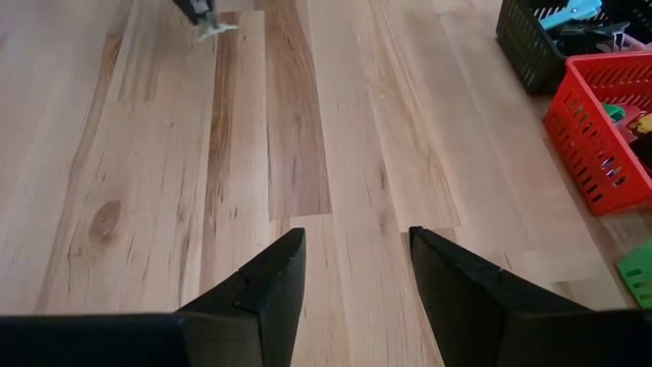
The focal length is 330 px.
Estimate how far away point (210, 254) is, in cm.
21.5
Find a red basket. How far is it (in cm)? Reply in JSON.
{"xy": [607, 77], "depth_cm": 24.6}
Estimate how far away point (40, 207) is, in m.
0.23
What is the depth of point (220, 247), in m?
0.22
